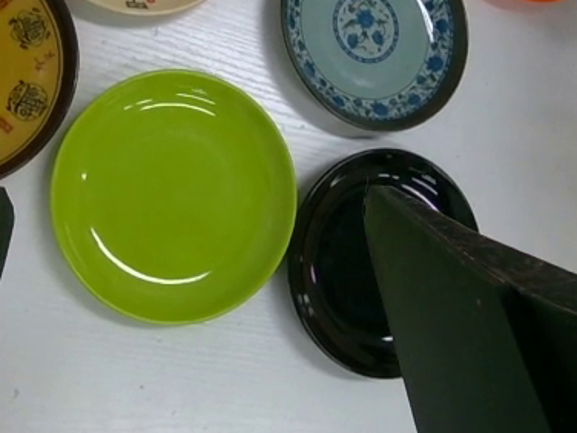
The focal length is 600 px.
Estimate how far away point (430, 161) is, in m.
0.42
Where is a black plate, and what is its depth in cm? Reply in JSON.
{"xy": [332, 274], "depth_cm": 39.1}
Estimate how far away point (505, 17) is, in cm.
46.7
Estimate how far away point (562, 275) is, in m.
0.09
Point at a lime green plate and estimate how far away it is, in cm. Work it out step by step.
Pixel: (175, 185)
Endpoints: (173, 71), (173, 323)
Apparent span = 323 - 71 = 252 px
Physical span ~ 15.1 cm
Distance = focal length * physical span / apparent span = 600 * 15.1 / 252 = 36.0 cm
